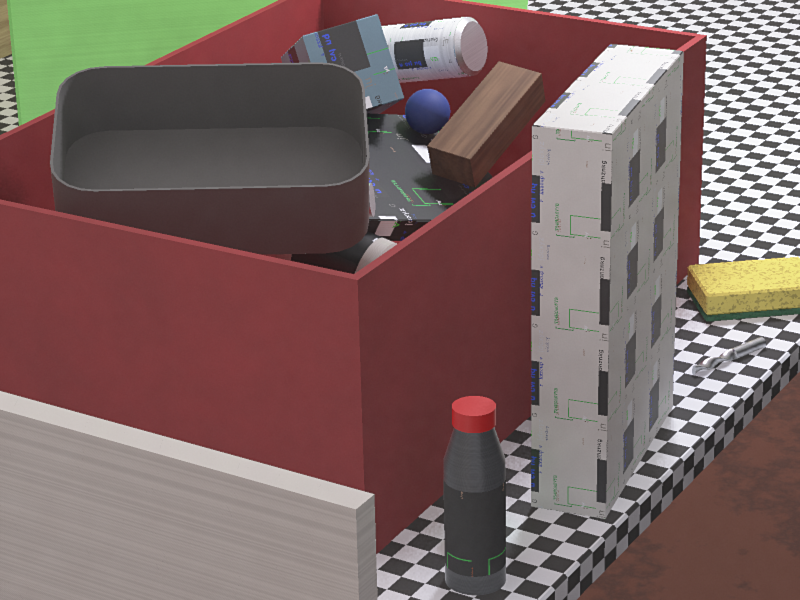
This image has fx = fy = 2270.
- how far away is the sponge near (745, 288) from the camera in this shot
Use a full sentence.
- The camera sees the sponge near (745, 288) at a depth of 1.97m.
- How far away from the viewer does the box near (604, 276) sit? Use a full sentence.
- The depth of the box near (604, 276) is 1.58m.
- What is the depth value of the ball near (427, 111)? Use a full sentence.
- The z-distance from the camera to the ball near (427, 111) is 1.97m.
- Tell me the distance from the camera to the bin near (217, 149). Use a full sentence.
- In this image, the depth of the bin near (217, 149) is roughly 1.83m.
